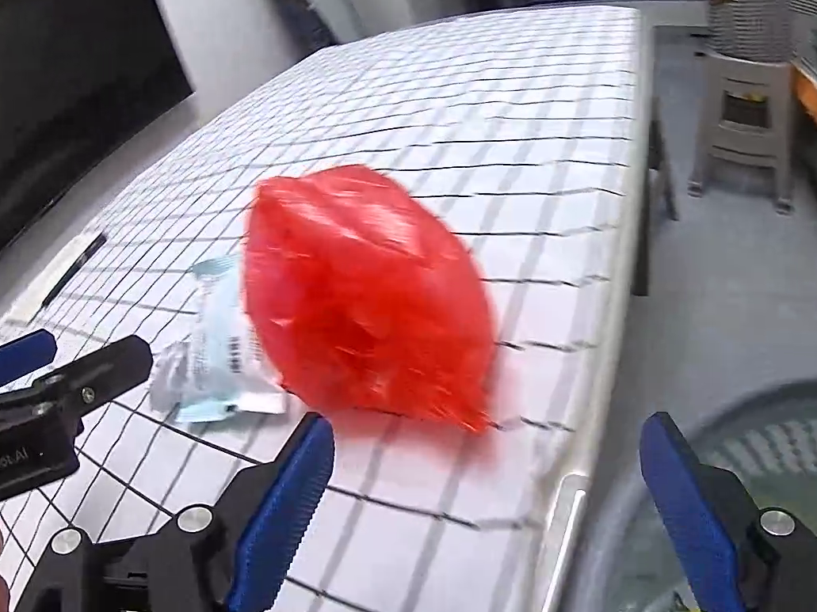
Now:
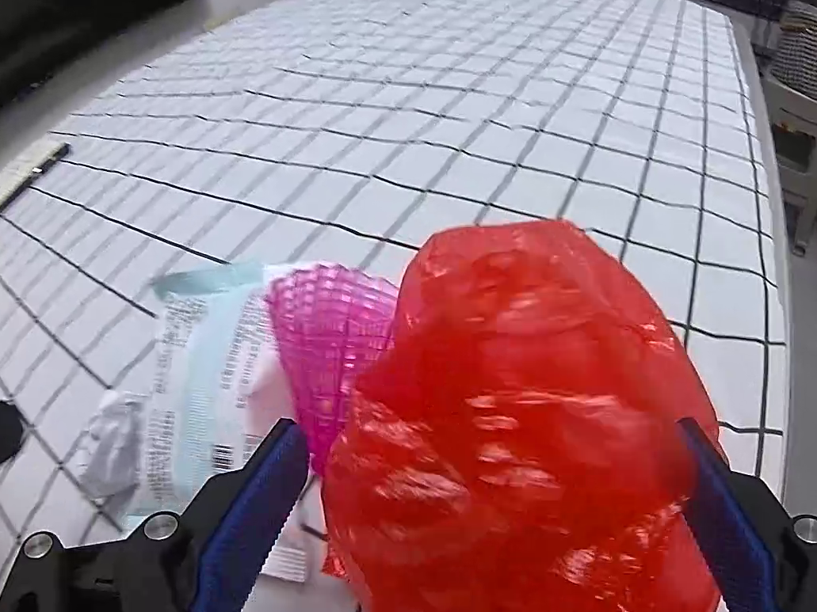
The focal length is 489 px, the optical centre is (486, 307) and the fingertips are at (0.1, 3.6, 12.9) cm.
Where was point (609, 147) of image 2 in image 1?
[501, 139]
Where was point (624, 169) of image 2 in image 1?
[510, 151]
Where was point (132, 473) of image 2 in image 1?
[183, 384]
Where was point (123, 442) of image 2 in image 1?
[177, 363]
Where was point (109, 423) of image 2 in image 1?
[167, 355]
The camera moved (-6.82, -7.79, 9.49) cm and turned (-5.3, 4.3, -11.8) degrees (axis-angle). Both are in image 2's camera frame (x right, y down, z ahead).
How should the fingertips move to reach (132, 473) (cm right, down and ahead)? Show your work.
In image 1: (183, 384)
Lens distortion: too large to triangulate
Depth by eye ≈ 14.0 cm
Right of the camera ≈ -13.3 cm
Down from the camera ≈ 6.3 cm
From the fingertips = (right, down, depth) − fingertips = (-13.3, 6.3, 14.0) − (0.1, 3.6, 12.9) = (-13.4, 2.7, 1.1) cm
Between the fingers? no
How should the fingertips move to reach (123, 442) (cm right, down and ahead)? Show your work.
In image 1: (177, 363)
Lens distortion: too large to triangulate
Depth by eye ≈ 13.8 cm
Right of the camera ≈ -13.4 cm
Down from the camera ≈ 5.0 cm
From the fingertips = (right, down, depth) − fingertips = (-13.4, 5.0, 13.8) − (0.1, 3.6, 12.9) = (-13.5, 1.4, 0.9) cm
Between the fingers? no
